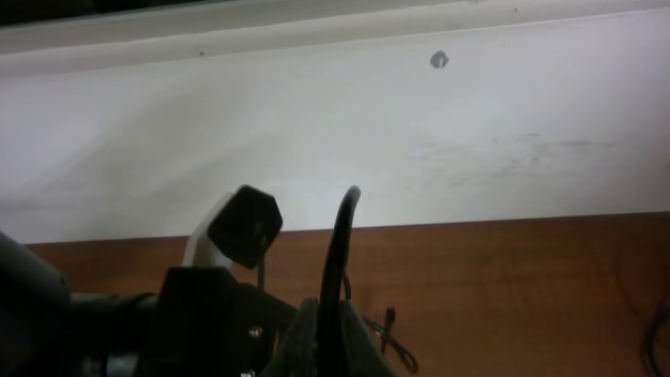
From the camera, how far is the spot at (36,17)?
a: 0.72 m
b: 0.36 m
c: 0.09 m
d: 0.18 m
b
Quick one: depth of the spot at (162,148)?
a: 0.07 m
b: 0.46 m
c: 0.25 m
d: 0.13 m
b
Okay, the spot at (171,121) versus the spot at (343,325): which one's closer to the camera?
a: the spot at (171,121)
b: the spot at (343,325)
b
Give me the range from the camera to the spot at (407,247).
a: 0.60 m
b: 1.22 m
a
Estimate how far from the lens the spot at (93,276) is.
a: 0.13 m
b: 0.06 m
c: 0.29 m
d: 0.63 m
d
